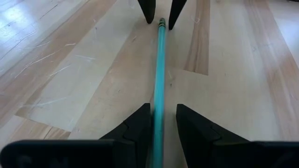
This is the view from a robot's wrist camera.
what's the side-to-side gap from the fingers to the pen near x=159, y=75
Left 0.1 in
Is the pen near x=159, y=75 still farther away than 2 in along the line the tool tip is pointing?
No
Homework: in the wrist camera image, how far above or below the gripper axis is the pen near x=159, y=75?
Up 0.8 in
